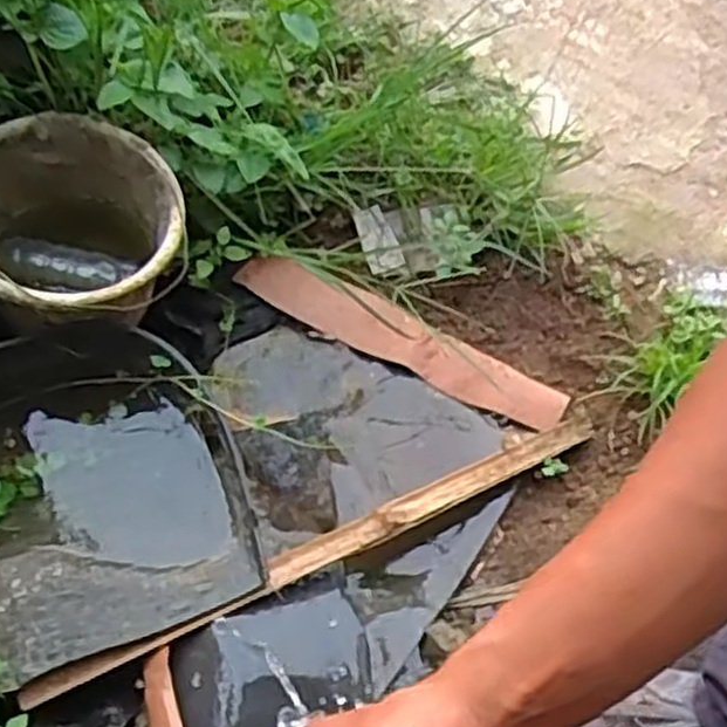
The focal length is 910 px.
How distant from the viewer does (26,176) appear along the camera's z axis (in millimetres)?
1134

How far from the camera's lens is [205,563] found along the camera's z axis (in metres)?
0.993

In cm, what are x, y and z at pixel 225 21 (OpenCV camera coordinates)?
(-21.6, -53.3, 140.8)

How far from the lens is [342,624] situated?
102.5 centimetres

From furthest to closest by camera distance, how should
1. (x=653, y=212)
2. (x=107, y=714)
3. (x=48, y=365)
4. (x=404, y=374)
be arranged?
(x=653, y=212) > (x=404, y=374) > (x=48, y=365) > (x=107, y=714)

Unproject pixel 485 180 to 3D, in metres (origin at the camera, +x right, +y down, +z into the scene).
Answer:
(0.178, -0.268, 1.337)

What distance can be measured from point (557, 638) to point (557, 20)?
1.481 m

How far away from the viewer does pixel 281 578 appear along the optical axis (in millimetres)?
1007

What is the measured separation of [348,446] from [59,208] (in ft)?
1.608

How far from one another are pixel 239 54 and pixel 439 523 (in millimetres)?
753

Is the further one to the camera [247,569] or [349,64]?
[349,64]

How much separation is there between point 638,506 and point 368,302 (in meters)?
0.846

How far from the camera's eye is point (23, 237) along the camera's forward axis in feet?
3.727

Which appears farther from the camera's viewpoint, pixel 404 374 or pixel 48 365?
pixel 404 374

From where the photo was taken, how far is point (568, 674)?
358mm

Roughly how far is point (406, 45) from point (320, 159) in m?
0.393

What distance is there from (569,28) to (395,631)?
1121 mm

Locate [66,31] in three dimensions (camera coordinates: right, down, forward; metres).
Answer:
(-0.329, -0.368, 0.996)

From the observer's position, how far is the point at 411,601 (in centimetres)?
107.0

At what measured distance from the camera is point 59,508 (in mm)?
1037

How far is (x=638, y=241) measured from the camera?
1376mm

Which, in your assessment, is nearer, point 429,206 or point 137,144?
point 137,144

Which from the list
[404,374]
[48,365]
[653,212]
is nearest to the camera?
[48,365]
